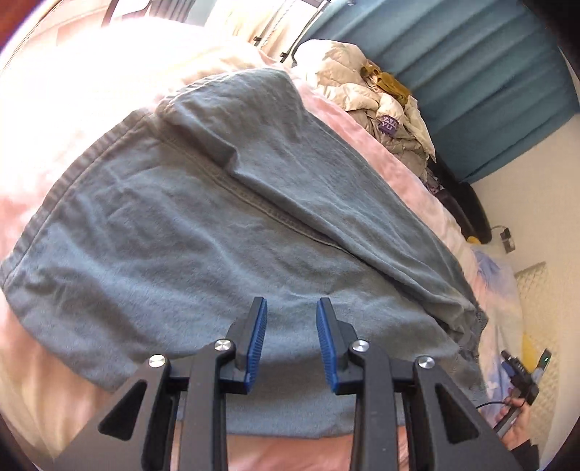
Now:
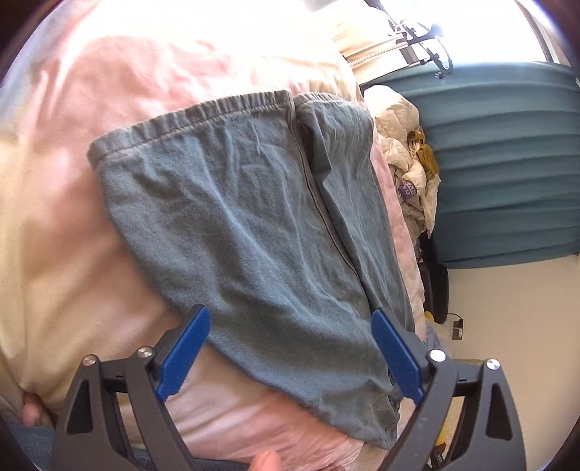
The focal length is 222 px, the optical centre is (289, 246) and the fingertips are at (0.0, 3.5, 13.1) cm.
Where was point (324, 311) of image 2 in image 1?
[301, 321]
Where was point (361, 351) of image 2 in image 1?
[388, 339]
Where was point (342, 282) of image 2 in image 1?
[321, 270]
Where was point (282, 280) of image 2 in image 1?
[211, 314]
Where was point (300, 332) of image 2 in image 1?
[265, 363]
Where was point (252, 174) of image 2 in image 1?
[121, 218]
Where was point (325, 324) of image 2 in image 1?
[303, 340]
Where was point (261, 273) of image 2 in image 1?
[164, 322]
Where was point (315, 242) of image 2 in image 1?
[256, 242]
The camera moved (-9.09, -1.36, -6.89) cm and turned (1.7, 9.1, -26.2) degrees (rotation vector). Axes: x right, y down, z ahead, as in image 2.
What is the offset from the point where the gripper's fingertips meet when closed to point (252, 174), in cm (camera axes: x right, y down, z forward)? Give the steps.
Match in image 1: (121, 218)
Lens distortion: too large to triangulate
Depth by eye: about 18.0 cm
Right of the camera: about -3.2 cm
Down from the camera: about -6.1 cm
From the fingertips = (right, down, depth) - fingertips = (-3.2, -6.1, 18.0) - (0.0, 3.5, 13.1) = (-3.2, -9.6, 4.9) cm
Would closing now pinch that exact spot? no
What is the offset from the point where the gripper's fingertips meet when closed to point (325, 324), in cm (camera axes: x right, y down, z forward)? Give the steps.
Match in image 1: (303, 340)
Lens distortion: small
Corrected for the turn = (303, 340) rotated by (-1.7, -9.1, 26.2) degrees = (223, 338)
Parallax in x = 223 - 325 = -102 px
Pixels from centre = 223 - 289 = -66 px
Depth = (focal length * move right - pixels from centre * move ahead) / parallax = (222 * (-9.09) - (-66) * (-6.89)) / (-102) = (-2017.98 - 454.74) / (-102) = -2472.72 / (-102) = 24.2 cm
Right of the camera: about 4.2 cm
Down from the camera: about 9.1 cm
From the fingertips = (right, down, depth) - fingertips = (4.2, 9.1, 24.2) - (0.0, 3.5, 13.1) = (4.2, 5.6, 11.1) cm
Would closing now pinch that exact spot? no
